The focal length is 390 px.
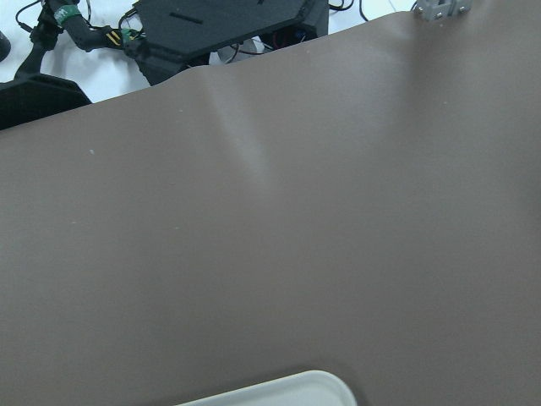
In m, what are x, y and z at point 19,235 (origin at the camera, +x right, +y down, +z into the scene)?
(-0.285, 0.034, 0.445)

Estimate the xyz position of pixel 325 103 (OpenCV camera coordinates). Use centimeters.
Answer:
(6.7, -12.5, 48.5)

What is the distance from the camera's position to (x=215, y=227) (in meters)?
0.43

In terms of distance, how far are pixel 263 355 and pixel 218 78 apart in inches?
13.66

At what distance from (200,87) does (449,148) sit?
0.32 m

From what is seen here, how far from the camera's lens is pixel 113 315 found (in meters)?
0.40

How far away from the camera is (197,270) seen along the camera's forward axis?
41.1cm

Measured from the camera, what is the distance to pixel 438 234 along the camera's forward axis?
1.329 ft

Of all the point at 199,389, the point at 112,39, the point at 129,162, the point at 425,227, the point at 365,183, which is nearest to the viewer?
the point at 199,389

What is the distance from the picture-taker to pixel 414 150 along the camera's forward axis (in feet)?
1.47

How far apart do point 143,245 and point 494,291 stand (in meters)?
0.36

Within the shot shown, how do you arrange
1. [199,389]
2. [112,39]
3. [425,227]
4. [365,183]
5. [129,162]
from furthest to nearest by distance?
1. [112,39]
2. [129,162]
3. [365,183]
4. [425,227]
5. [199,389]

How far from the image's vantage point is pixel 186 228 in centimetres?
43.2

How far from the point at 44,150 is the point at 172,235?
212 mm

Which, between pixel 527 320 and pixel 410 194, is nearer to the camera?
pixel 527 320

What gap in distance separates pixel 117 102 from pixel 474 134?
442 millimetres

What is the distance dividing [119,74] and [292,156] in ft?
1.57

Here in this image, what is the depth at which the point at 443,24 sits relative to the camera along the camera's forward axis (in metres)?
0.52

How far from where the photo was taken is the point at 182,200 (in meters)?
0.45

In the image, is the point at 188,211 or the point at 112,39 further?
the point at 112,39

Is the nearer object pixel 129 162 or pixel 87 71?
pixel 129 162

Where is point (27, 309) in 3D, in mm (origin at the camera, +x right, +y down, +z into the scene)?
(-254, 109, 409)

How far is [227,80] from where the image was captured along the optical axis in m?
0.51
